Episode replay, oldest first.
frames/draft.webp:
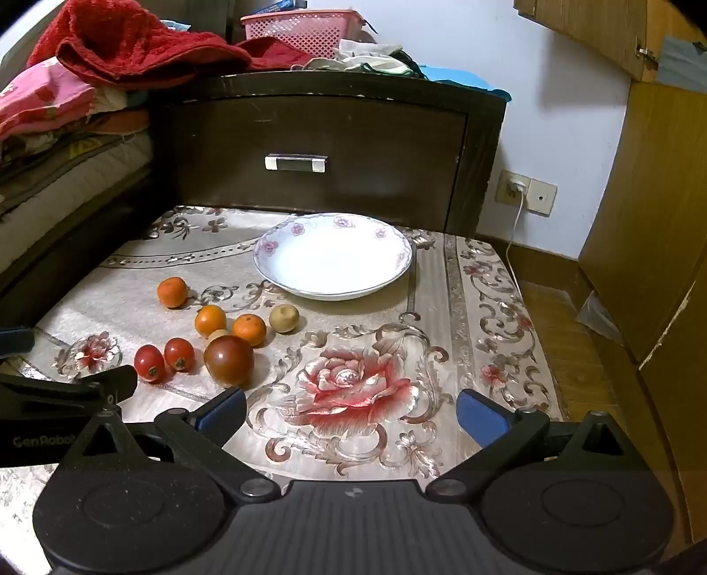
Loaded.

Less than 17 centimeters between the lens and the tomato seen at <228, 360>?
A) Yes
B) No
B
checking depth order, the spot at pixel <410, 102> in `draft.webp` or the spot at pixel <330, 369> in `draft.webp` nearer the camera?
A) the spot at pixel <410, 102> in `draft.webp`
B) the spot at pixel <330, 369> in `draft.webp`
B
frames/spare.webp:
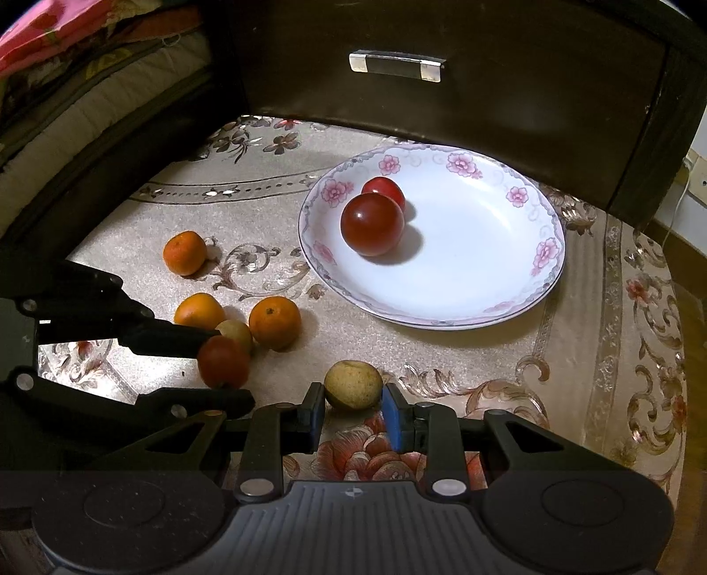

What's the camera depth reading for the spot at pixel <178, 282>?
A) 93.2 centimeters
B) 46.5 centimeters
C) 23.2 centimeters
C
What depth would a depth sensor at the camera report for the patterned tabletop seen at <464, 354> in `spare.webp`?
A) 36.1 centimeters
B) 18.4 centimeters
B
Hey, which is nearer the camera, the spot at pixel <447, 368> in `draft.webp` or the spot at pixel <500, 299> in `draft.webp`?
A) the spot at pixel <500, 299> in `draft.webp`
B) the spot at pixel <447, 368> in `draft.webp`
B
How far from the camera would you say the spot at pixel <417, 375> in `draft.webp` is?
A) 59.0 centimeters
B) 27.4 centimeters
B
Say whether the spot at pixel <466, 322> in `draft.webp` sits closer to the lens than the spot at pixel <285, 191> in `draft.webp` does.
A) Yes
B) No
A
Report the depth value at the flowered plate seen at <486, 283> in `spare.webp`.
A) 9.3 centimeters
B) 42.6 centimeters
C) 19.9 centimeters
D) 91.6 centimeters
C
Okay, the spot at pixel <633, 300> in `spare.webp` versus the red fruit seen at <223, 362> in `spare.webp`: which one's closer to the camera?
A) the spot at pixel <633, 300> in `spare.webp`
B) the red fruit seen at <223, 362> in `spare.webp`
B
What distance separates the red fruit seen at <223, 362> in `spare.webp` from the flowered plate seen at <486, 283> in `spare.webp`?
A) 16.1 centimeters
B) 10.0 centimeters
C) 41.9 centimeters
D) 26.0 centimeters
A
